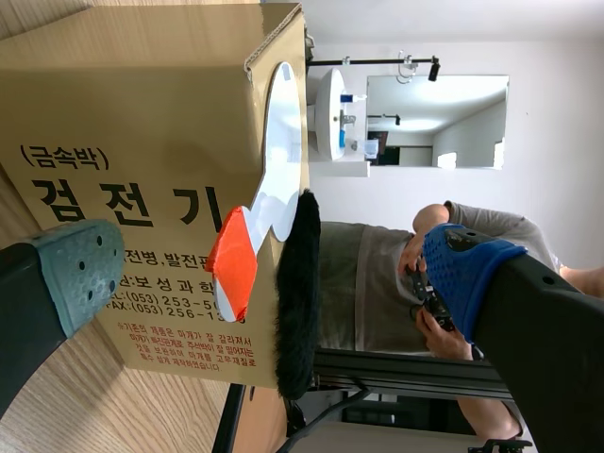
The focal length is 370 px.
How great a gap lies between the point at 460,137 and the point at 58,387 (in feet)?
8.529

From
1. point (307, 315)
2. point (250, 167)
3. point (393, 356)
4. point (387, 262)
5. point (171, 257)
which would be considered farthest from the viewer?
point (387, 262)

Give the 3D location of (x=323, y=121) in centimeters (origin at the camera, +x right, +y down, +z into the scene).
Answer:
(8.9, -58.8, 210.6)

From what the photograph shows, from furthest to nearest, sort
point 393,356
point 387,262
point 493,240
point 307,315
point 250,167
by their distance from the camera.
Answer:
point 387,262, point 393,356, point 307,315, point 250,167, point 493,240

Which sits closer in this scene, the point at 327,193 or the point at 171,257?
the point at 171,257

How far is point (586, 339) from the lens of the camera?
60mm

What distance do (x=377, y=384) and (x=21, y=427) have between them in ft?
2.608

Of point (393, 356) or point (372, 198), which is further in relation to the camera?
point (372, 198)

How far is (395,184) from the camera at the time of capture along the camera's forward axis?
2422 mm

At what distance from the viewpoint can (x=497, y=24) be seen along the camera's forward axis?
2003mm

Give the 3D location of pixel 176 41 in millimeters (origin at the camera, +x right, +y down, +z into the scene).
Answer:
(-44, -61, 122)

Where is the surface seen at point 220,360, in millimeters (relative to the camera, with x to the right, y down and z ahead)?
(-46, 71, 193)

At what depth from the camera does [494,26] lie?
204.1 centimetres

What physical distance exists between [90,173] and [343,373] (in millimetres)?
804

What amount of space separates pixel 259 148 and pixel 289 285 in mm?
65

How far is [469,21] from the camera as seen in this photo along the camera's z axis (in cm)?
199.2

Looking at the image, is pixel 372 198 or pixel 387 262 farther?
pixel 372 198

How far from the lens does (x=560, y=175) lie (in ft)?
7.358

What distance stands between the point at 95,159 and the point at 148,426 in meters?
0.207

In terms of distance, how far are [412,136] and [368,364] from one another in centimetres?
196.5

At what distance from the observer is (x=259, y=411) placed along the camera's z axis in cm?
55.3

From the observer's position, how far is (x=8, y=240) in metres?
0.142

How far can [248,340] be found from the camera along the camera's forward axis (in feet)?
0.578
